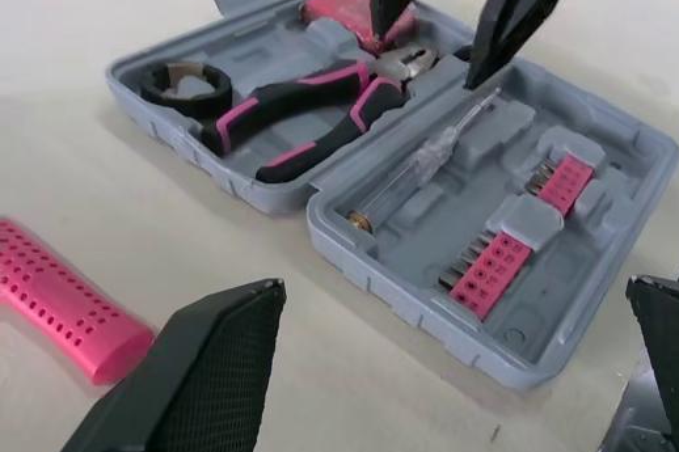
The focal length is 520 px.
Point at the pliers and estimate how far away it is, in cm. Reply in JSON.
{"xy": [374, 84], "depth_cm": 27.5}
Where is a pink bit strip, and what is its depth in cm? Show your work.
Position in the image: (490, 274)
Edge pixels: (474, 262), (507, 286)
Size in pixels = sqrt((507 - 474)^2 + (286 - 262)^2) = 41 px
Real size: about 1.6 cm
Depth = focal length * real size / size in pixels = 520 * 1.6 / 41 = 20.3 cm
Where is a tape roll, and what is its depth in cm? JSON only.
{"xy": [161, 77], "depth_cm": 25.8}
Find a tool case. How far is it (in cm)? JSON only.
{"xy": [543, 119], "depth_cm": 30.7}
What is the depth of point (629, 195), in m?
0.270
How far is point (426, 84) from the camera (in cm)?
29.0
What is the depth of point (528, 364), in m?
0.182
